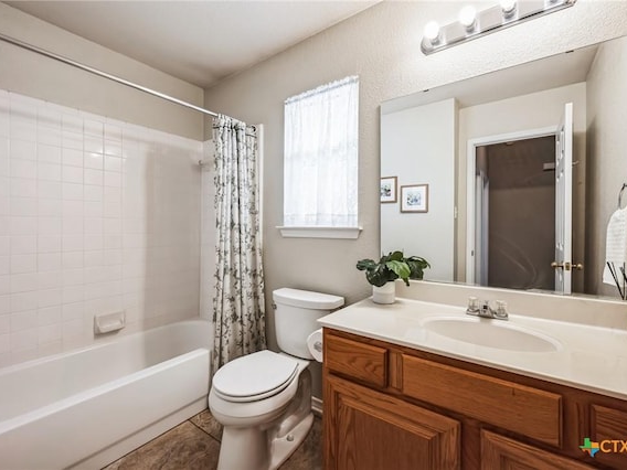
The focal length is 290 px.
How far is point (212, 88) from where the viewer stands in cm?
259

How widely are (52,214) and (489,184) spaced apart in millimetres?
2500

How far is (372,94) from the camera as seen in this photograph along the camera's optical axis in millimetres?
1647

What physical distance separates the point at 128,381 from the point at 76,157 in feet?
4.78

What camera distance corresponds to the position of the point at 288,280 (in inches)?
79.9

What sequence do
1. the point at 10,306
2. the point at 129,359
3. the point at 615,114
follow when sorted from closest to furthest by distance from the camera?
the point at 615,114 < the point at 10,306 < the point at 129,359

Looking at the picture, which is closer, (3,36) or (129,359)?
(3,36)

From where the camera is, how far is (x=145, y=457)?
156 centimetres

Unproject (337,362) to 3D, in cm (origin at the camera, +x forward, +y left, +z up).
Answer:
(120, -10, -53)

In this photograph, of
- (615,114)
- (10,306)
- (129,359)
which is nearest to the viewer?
(615,114)

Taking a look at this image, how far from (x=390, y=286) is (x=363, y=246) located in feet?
1.03

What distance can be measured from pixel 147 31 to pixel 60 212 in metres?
1.28

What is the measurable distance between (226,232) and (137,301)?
0.98 metres

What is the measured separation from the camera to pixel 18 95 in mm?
1742

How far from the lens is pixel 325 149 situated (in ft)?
6.02

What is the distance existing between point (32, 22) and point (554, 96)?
2836 mm

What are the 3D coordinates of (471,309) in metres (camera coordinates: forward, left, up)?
(1.26, -0.70, -0.33)

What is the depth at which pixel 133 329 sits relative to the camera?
2230mm

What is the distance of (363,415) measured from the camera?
112 cm

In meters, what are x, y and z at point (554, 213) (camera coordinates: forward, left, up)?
(1.19, -1.01, 0.09)

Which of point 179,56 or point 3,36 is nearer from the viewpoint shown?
point 3,36

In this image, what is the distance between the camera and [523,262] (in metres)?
1.25

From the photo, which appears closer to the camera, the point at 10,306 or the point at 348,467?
the point at 348,467
